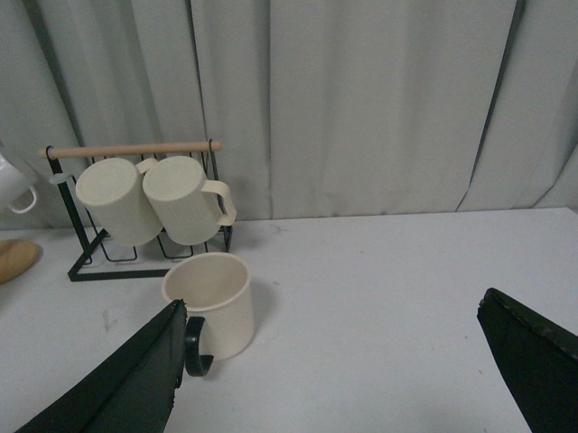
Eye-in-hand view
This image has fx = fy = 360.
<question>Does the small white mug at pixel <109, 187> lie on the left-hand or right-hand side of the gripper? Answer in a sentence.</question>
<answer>Measured against the claw, the small white mug at pixel <109, 187> lies left.</answer>
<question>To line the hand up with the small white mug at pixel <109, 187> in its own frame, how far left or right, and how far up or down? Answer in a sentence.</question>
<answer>To center the small white mug at pixel <109, 187> on the tool axis, the gripper moves 22.3 cm left and 10.9 cm down.</answer>
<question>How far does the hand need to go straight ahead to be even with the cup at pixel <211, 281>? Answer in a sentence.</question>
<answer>In the gripper's forward direction, the gap from the tips to the cup at pixel <211, 281> measures 26.4 cm.</answer>
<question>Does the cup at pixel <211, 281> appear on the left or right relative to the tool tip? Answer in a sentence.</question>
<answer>The cup at pixel <211, 281> is positioned to the gripper's left.</answer>
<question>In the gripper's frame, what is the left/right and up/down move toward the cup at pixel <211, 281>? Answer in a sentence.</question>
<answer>To line the gripper up with the cup at pixel <211, 281> in its own frame, it should move 10.3 cm left and 21.3 cm down.</answer>
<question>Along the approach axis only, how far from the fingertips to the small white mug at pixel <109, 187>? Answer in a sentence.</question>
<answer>The forward offset of the small white mug at pixel <109, 187> from the gripper's fingertips along the gripper's axis is 31.2 cm.</answer>
